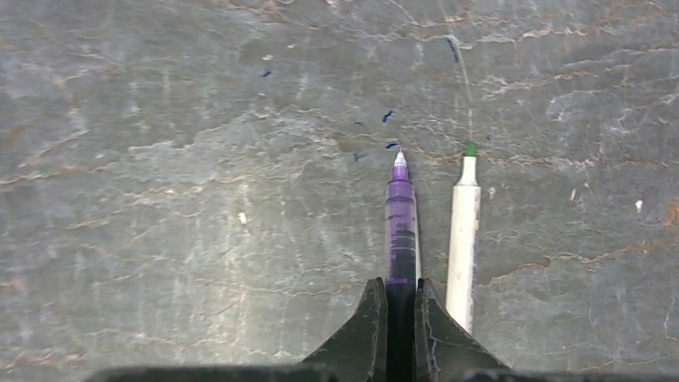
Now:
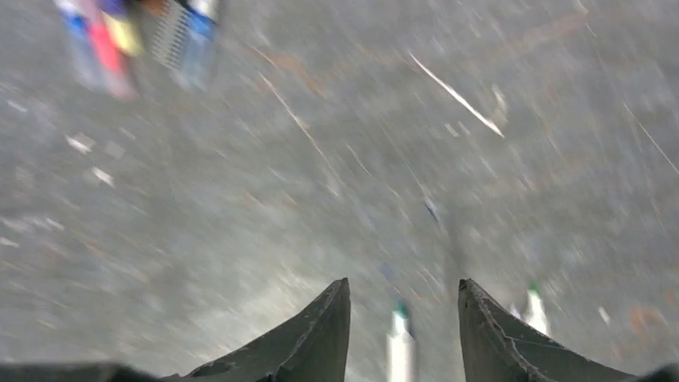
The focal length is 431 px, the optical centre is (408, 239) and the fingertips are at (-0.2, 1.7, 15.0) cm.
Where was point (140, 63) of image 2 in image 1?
out of view
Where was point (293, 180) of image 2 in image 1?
out of view
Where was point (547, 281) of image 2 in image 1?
[580, 152]
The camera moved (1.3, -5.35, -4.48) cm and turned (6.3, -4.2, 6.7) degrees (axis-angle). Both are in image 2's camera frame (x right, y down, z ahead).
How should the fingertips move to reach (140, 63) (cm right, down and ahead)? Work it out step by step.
Same point in image 1: out of view, so can't triangulate
Depth ~ 25.9 cm
Right of the camera ~ -16.3 cm
Down from the camera ~ -10.8 cm
Offset = (right, down, depth) - fingertips = (-16.3, -10.8, 25.9) - (-0.2, 1.7, 15.0) = (-16.1, -12.5, 10.9) cm
Between the fingers? no
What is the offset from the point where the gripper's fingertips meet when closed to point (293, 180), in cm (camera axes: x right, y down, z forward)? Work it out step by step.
Same point in image 1: out of view, so can't triangulate
Depth ~ 25.4 cm
Right of the camera = (x - centre x) * depth / focal length = (293 - 408) * 25.4 / 431 = -6.8 cm
Down from the camera = (y - centre y) * depth / focal length = (180 - 239) * 25.4 / 431 = -3.5 cm
Offset = (right, down, depth) - fingertips = (-6.8, -3.5, 25.4) - (-0.2, 1.7, 15.0) = (-6.6, -5.2, 10.4) cm
Between the fingers? no
